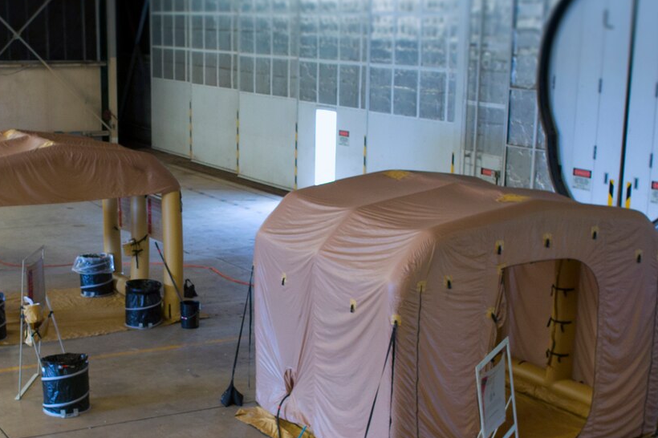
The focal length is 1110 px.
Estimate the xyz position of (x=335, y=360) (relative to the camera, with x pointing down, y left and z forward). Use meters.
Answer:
(1.40, -0.06, 10.95)

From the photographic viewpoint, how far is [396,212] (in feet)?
36.9

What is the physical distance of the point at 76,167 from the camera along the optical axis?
15.0m

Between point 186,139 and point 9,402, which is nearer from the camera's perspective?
point 9,402

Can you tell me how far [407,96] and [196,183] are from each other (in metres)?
8.50

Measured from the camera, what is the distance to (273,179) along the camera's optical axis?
28666 mm

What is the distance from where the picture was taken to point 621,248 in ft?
37.3

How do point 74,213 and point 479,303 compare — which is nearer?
point 479,303

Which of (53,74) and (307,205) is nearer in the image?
(307,205)

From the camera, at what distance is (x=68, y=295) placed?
17507mm

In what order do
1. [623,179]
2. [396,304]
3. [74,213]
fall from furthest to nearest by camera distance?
1. [74,213]
2. [623,179]
3. [396,304]

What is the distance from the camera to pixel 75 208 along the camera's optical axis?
81.9 ft

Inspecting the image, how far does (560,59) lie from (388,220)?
892 centimetres

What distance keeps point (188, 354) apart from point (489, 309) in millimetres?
5345

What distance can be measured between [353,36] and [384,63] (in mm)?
1496

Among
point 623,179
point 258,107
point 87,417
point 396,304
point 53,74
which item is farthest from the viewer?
point 53,74

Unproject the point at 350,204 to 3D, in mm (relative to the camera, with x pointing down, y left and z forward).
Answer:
(-148, -219, 12109)

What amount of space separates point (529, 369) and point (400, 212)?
9.45ft

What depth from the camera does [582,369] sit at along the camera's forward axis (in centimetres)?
1180

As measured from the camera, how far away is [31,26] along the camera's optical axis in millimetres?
33942

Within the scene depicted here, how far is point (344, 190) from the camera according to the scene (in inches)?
506

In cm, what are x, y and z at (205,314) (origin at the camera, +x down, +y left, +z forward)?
(144, 188, 1671)

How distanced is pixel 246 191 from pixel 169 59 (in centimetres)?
777
